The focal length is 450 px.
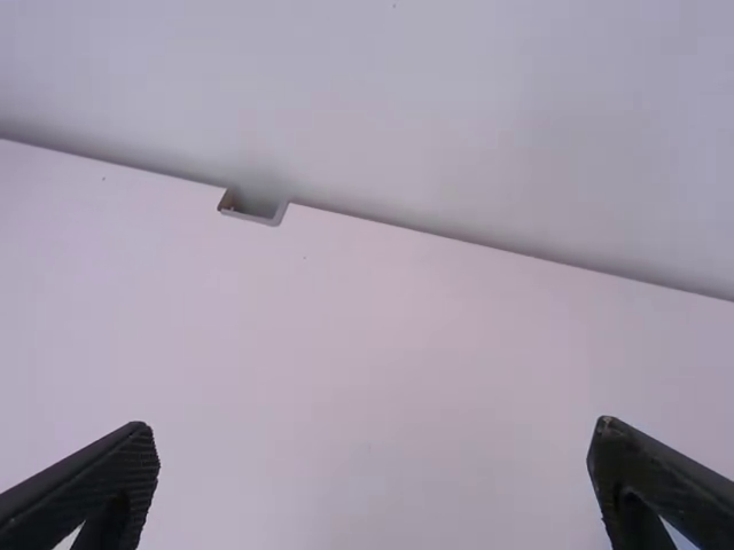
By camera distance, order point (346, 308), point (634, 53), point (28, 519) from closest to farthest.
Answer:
point (28, 519) → point (634, 53) → point (346, 308)

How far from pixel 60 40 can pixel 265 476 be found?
396 millimetres

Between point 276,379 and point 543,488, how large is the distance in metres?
0.22

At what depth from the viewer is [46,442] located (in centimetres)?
32.5

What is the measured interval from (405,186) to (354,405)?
0.21m

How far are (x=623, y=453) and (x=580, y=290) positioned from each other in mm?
367

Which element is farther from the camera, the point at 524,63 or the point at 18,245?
the point at 18,245

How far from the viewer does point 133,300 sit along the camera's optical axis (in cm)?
38.6

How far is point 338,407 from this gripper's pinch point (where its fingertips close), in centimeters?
26.4

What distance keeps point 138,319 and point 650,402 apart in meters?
0.43

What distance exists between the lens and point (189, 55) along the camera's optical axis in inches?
14.21

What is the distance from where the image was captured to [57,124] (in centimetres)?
47.0

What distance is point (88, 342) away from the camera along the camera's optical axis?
36.5cm

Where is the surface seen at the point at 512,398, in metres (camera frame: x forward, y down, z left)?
(0.360, 0.095, -0.115)

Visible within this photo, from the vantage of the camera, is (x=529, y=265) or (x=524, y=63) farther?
(x=529, y=265)

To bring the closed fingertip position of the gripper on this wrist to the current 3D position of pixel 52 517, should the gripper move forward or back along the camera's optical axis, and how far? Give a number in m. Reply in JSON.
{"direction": "back", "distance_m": 0.029}

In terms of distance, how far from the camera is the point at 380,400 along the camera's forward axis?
354 millimetres

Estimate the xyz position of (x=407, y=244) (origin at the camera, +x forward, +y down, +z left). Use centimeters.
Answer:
(43.2, -3.4, -3.8)

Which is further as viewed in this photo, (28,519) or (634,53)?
(634,53)

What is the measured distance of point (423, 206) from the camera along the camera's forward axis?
1.452 feet

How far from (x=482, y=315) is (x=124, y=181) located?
0.38m

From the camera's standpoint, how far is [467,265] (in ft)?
1.39

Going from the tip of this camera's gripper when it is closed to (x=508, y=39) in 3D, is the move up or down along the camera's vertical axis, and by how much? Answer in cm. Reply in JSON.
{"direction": "up", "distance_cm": 19.2}

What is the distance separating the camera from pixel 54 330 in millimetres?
368

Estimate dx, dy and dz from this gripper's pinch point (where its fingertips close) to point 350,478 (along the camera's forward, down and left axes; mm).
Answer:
(230, 109, 14)

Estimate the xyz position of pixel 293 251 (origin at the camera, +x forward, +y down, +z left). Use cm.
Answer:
(42.1, -2.7, 7.0)

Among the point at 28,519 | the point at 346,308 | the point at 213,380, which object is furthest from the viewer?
the point at 346,308
